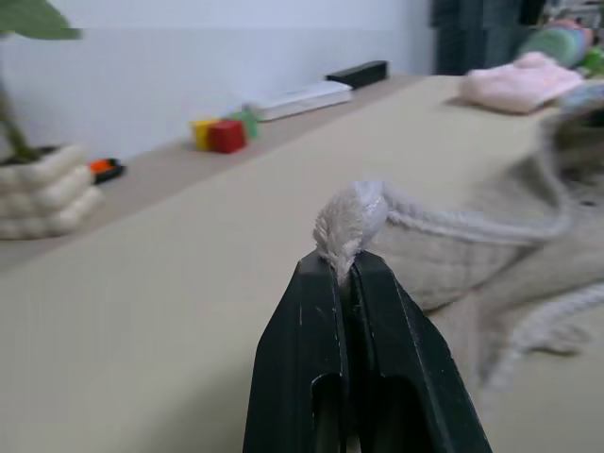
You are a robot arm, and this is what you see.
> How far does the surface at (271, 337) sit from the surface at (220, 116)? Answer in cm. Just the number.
66.7
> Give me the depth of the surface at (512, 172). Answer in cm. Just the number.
36.9
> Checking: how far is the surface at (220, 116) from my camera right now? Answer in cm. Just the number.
67.7
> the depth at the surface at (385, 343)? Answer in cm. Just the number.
6.2
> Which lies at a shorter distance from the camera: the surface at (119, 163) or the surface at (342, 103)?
surface at (119, 163)
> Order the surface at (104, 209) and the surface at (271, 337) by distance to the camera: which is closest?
surface at (271, 337)
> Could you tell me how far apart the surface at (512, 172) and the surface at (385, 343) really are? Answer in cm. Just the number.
37.3
